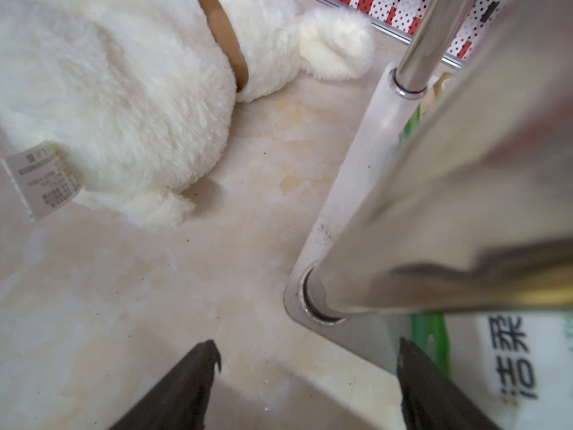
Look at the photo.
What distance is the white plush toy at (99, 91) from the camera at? Roughly 12.1 cm
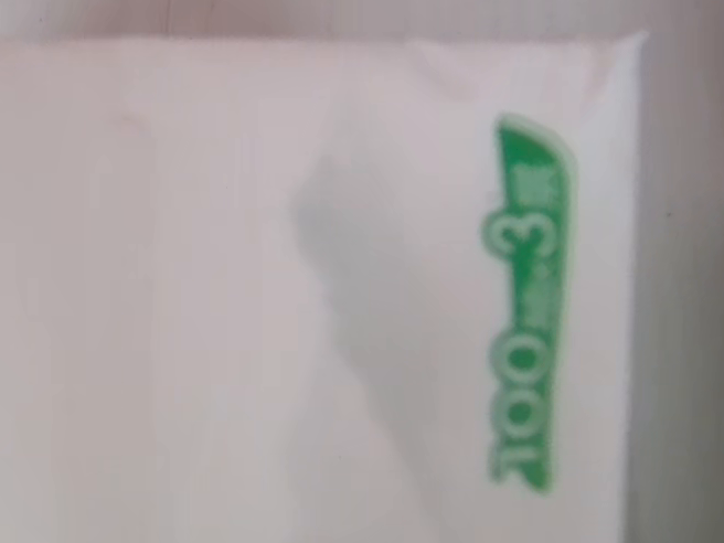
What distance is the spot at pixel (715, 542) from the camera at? Roughly 14.8 cm
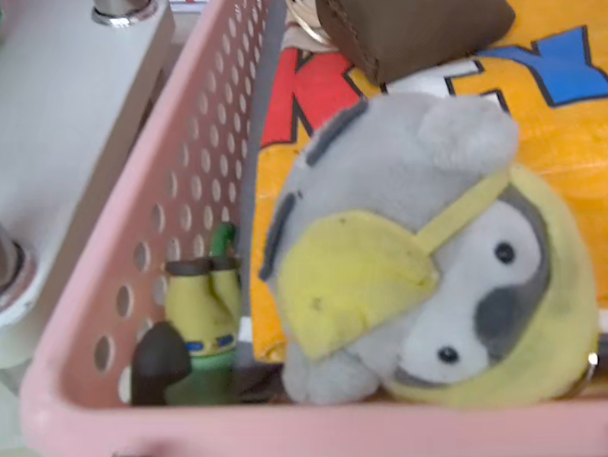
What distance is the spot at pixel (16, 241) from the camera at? Roughly 17.7 cm
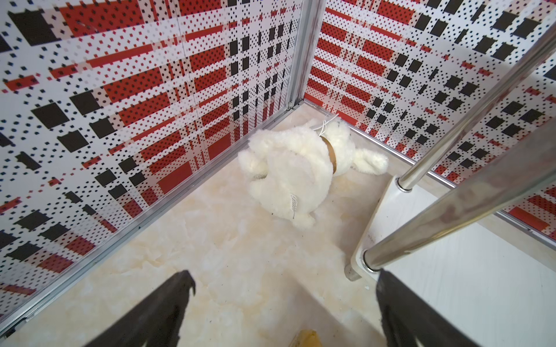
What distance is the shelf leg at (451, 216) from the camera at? Roughly 16.0 cm
